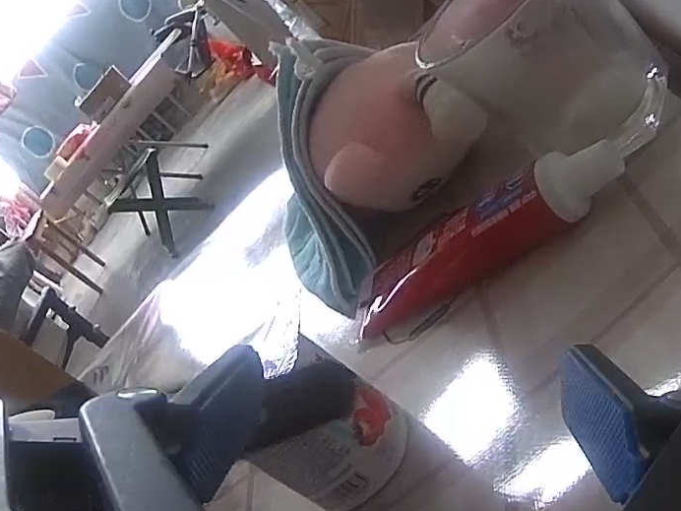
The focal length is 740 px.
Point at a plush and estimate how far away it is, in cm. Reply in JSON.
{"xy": [389, 128], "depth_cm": 31.3}
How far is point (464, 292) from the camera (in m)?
0.292
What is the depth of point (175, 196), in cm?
263.2
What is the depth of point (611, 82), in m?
0.260
